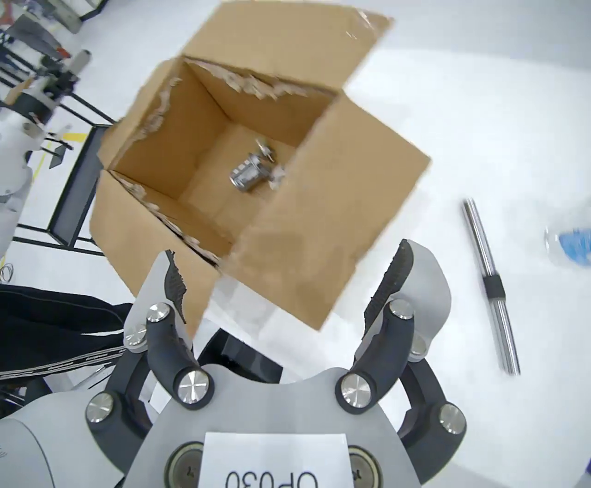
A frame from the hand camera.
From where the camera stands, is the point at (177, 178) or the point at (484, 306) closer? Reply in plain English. Comparing the point at (177, 178) and the point at (484, 306), the smaller distance from the camera belongs to the point at (484, 306).
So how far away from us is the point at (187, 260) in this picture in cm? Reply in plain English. The point at (187, 260) appears at a camera distance of 26.1 cm.
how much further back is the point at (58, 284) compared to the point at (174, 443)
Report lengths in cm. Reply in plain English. From the camera, the point at (58, 284) is more distant than the point at (174, 443) by 164.6 cm.
